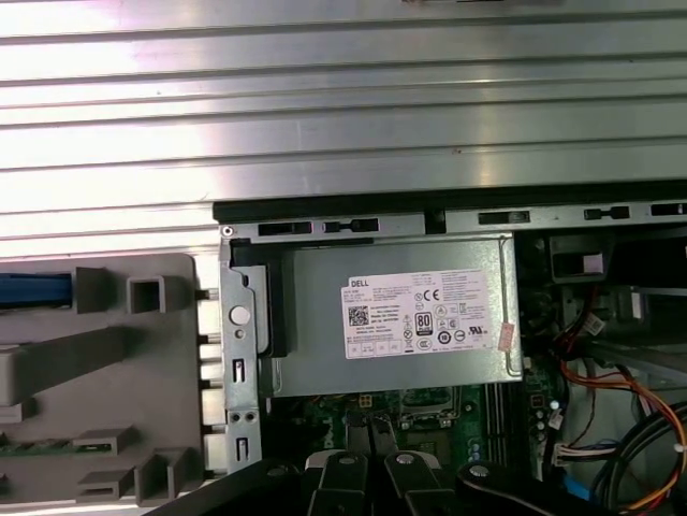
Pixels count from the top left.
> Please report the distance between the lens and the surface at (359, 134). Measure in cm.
38.5
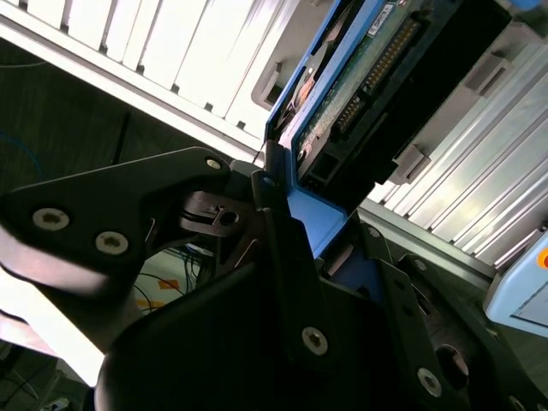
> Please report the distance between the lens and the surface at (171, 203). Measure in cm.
9.6
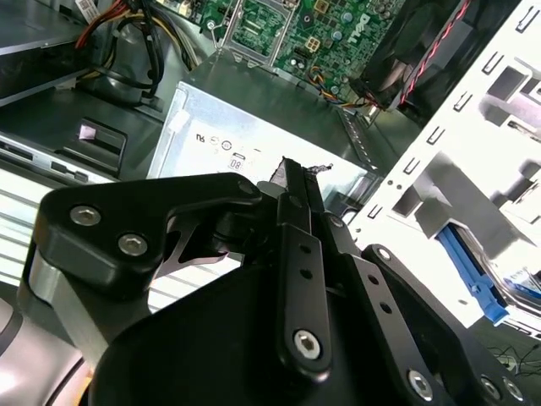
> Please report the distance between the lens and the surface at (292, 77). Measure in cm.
32.9
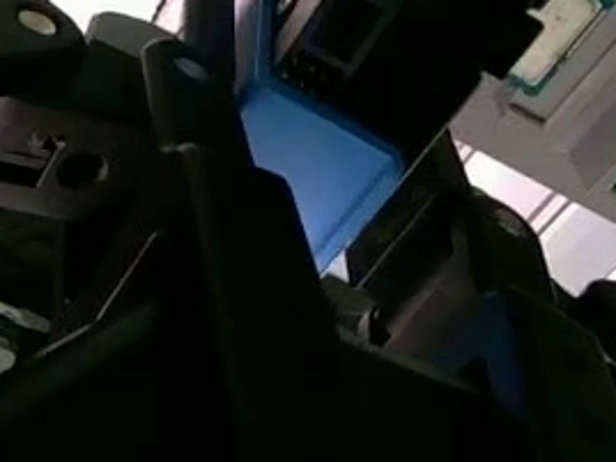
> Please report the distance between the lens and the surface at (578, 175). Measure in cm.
27.8
